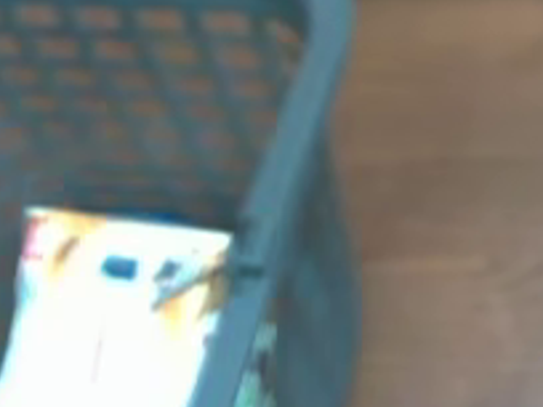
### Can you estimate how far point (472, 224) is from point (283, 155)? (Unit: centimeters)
32.0cm

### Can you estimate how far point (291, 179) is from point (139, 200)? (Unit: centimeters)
22.4cm

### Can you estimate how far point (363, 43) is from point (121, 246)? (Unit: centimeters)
29.0cm

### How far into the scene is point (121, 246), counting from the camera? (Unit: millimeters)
581mm

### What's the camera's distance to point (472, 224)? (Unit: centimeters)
61.5cm

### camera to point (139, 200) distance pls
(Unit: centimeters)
53.1cm

